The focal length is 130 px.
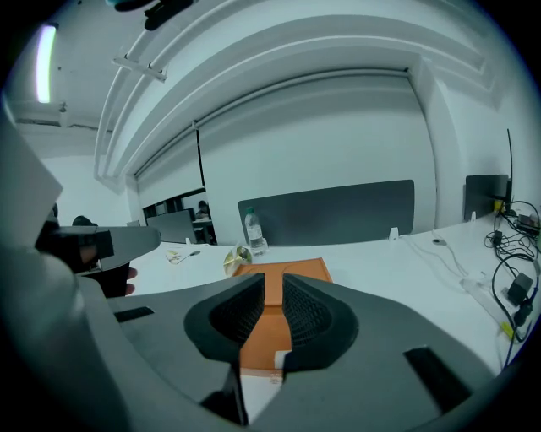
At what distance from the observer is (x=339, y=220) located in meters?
0.507

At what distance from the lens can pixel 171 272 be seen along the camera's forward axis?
0.504 metres

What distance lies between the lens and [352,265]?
378 millimetres

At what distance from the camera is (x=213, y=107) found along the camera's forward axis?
2.754 ft

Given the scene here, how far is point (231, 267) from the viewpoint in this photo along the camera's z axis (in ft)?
1.472

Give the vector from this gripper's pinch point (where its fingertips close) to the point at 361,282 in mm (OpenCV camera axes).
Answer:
(268, 149, 190)

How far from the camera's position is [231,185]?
38.11 inches

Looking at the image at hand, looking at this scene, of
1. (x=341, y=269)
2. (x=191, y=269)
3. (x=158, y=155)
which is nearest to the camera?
(x=341, y=269)

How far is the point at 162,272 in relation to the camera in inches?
19.86

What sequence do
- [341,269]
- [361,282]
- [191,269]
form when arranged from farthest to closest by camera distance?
[191,269]
[341,269]
[361,282]

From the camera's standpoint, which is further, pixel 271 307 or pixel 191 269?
pixel 191 269

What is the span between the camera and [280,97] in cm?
71.0

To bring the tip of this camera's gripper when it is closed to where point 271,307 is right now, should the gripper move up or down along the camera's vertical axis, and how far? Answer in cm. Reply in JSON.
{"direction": "down", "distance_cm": 15.4}

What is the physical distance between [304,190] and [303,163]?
17.0cm

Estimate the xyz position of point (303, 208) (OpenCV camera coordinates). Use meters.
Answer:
(0.144, -0.015, 0.543)

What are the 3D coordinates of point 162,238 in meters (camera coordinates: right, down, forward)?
(-1.059, 0.257, 1.030)

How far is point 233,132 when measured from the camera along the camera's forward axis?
0.875 metres

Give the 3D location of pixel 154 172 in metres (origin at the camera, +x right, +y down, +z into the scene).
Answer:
(-1.618, -0.554, 1.380)

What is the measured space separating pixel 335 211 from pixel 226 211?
32.50 inches

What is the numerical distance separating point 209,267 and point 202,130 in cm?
114.6

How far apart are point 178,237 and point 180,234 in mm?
53

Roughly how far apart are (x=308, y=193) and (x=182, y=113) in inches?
47.66

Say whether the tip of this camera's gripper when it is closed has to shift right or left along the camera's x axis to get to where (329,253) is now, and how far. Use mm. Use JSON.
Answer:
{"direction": "right", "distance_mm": 248}

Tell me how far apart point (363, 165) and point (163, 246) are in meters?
1.607

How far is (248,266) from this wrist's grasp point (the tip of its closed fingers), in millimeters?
300

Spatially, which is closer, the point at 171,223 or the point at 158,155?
the point at 171,223

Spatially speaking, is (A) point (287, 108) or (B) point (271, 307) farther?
(A) point (287, 108)
